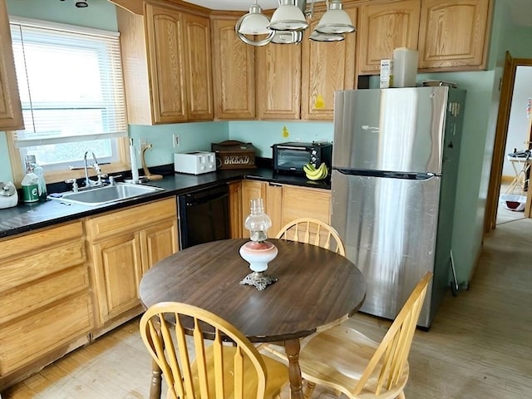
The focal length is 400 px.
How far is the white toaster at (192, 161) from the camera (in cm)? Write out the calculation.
Edge pixels: (173, 164), (216, 161)
Actual size ≈ 37.7 cm
Apparent size = √((216 − 173)² + (164 − 161)²) = 43 px
Distance = focal length × actual size / apparent size = 400 × 37.7 / 43 = 350.7 cm
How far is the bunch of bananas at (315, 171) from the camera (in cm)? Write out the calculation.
Edge pixels: (303, 170), (328, 170)
Actual size ≈ 20.7 cm
Apparent size = 328 − 303 = 25 px
Distance = focal length × actual size / apparent size = 400 × 20.7 / 25 = 331.2 cm
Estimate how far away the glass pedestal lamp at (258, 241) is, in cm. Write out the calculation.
Edge pixels: (258, 198), (258, 290)
Actual size ≈ 39.3 cm
Apparent size = 290 − 198 = 92 px
Distance = focal length × actual size / apparent size = 400 × 39.3 / 92 = 170.9 cm
